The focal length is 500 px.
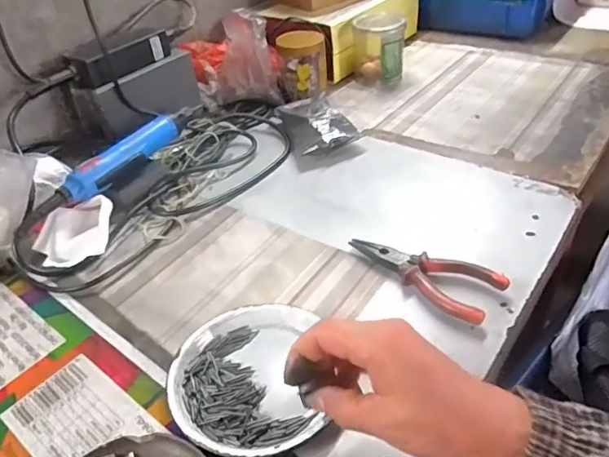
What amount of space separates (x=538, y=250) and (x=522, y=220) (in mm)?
53

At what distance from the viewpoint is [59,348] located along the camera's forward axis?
429 millimetres

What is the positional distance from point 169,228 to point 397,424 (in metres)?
0.357

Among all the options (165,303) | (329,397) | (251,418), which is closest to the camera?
(329,397)

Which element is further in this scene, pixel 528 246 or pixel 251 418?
pixel 528 246

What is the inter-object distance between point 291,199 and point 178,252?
144mm

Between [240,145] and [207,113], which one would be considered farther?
[207,113]

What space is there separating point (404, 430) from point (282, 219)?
324 millimetres

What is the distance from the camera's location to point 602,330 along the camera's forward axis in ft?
1.839

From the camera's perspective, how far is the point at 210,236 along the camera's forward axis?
21.12 inches

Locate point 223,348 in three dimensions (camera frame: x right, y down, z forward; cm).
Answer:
(-6.6, 9.9, 40.9)

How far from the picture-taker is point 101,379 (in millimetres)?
397

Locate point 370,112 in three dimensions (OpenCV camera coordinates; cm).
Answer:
(10.0, -17.5, 75.3)

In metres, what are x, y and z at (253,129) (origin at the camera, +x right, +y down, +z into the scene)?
(-0.074, -0.143, 0.720)

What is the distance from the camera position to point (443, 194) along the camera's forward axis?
1.861ft

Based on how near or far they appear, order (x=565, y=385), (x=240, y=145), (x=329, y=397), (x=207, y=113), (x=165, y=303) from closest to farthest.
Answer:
(x=329, y=397) < (x=165, y=303) < (x=565, y=385) < (x=240, y=145) < (x=207, y=113)

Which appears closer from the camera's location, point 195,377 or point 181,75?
point 195,377

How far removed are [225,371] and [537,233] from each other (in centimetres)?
33.1

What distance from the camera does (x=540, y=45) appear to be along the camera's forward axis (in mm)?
909

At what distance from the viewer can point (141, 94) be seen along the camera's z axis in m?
0.674

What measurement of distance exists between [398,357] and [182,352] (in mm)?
199

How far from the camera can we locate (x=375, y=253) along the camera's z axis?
0.478 m

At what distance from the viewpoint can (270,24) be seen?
844 millimetres
